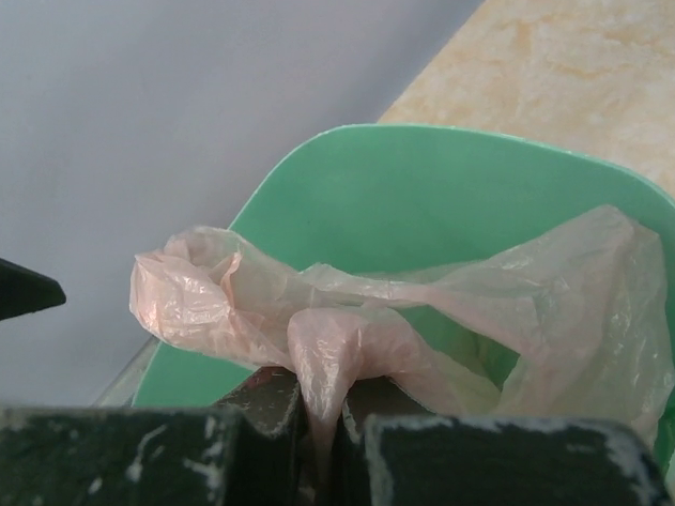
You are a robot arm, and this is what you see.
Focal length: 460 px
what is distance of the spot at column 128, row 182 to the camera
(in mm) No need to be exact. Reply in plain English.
Roughly 576 mm.
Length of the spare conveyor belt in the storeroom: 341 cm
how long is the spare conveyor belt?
The spare conveyor belt is 341 cm long.
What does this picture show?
A worn dark gripper pinching a thin pinkish plastic bag at a green bin.
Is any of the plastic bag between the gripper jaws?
Yes, a bunched part of the bag is pinched between the jaws.
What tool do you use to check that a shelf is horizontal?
A spirit level.
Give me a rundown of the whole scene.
A dark, scuffed gripper is holding a bunched, translucent pinkish plastic bag over a green open container. Behind it there's a plain greyish surface on the left and a beige mottled surface at the upper right. A dark pointed object pokes in from the left edge.
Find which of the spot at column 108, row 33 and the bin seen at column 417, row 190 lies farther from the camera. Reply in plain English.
The spot at column 108, row 33 is the more distant one.
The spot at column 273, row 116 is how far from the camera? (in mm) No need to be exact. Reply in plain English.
I'd estimate 621 mm.
